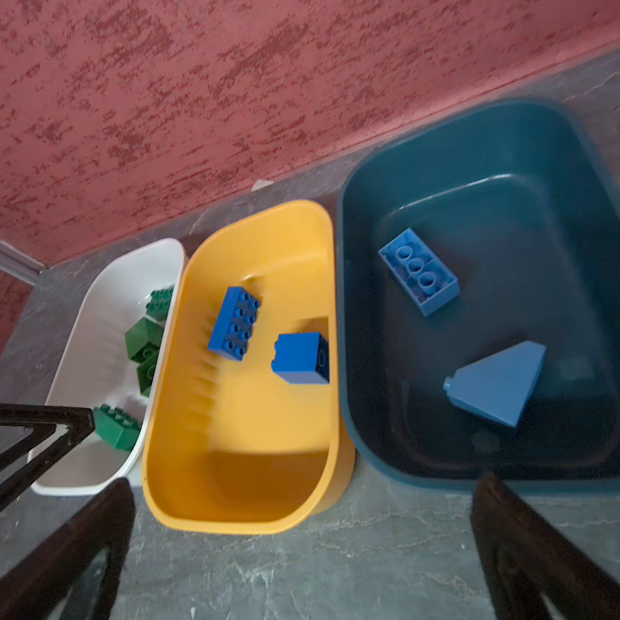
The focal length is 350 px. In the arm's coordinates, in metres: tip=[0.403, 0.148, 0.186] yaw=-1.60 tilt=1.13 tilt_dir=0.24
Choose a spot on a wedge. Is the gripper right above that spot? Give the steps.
Wedge: pixel (501, 383)
Where the gripper would land: (429, 528)
Gap right in the picture: about 0.062 m
Gap up in the picture: about 0.065 m
Picture right, in the arm's axes = (cos(yaw), sin(yaw)) = (cos(-1.60), sin(-1.60)) = (-0.029, -1.000)
Picture up, in the arm's axes = (-sin(yaw), cos(yaw)) = (1.000, -0.029)
Move = gap right * picture right + gap up * picture up = 0.062 * (-0.029, -1.000) + 0.065 * (1.000, -0.029) = (0.063, -0.064) m
Goal = tip + move = (0.403, 0.148) + (0.063, -0.064) = (0.466, 0.084) m
Distance to move = sqrt(0.063^2 + (-0.064)^2) = 0.090 m
Lined up (within 0.02 m)? 0.090 >= 0.02, so no
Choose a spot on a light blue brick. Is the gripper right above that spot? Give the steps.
Light blue brick: pixel (418, 280)
Where the gripper would land: (429, 528)
Gap right in the picture: about 0.031 m, ignoring height (the point only appears left of the landing spot because of the viewpoint)
Gap up in the picture: about 0.151 m
Picture right, in the arm's axes = (cos(yaw), sin(yaw)) = (cos(-1.60), sin(-1.60)) = (-0.029, -1.000)
Picture up, in the arm's axes = (-sin(yaw), cos(yaw)) = (1.000, -0.029)
Move = gap right * picture right + gap up * picture up = 0.031 * (-0.029, -1.000) + 0.151 * (1.000, -0.029) = (0.150, -0.035) m
Goal = tip + move = (0.403, 0.148) + (0.150, -0.035) = (0.553, 0.113) m
Distance to move = sqrt(0.150^2 + (-0.035)^2) = 0.154 m
Lined up (within 0.02 m)? 0.154 >= 0.02, so no
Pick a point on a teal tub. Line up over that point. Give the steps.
Teal tub: pixel (560, 161)
Where the gripper would land: (429, 528)
Gap right in the picture: about 0.139 m
Gap up in the picture: about 0.197 m
Picture right, in the arm's axes = (cos(yaw), sin(yaw)) = (cos(-1.60), sin(-1.60)) = (-0.029, -1.000)
Picture up, in the arm's axes = (-sin(yaw), cos(yaw)) = (1.000, -0.029)
Move = gap right * picture right + gap up * picture up = 0.139 * (-0.029, -1.000) + 0.197 * (1.000, -0.029) = (0.193, -0.145) m
Goal = tip + move = (0.403, 0.148) + (0.193, -0.145) = (0.596, 0.003) m
Distance to move = sqrt(0.193^2 + (-0.145)^2) = 0.241 m
Lined up before the move (within 0.02 m)? 0.241 >= 0.02, so no
